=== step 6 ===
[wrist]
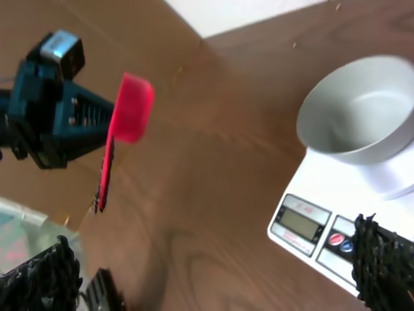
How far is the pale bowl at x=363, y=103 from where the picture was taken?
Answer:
324mm
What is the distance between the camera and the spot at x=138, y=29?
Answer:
916mm
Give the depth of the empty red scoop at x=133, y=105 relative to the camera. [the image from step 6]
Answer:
226mm
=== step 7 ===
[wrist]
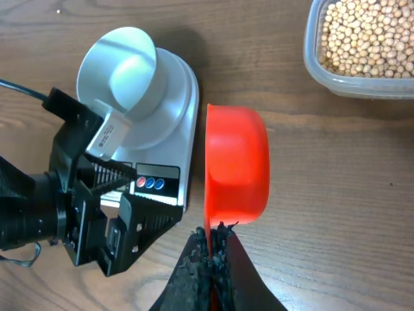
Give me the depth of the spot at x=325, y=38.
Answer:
267mm
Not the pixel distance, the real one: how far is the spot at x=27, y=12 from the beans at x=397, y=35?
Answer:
673mm
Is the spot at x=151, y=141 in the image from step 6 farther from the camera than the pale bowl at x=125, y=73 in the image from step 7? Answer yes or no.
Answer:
Yes
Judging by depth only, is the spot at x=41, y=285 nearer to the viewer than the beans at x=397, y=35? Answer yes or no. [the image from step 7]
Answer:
No
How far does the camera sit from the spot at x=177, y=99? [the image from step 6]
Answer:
886mm
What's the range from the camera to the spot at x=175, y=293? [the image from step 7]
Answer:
62mm
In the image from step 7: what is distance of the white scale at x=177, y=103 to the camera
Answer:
349mm
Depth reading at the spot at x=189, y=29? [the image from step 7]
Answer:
412mm
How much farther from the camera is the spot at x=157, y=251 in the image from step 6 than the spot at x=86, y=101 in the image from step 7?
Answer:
194mm
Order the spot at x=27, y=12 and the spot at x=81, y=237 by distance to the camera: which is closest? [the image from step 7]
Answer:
The spot at x=81, y=237
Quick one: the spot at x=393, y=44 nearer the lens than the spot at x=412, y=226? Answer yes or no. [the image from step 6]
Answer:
No
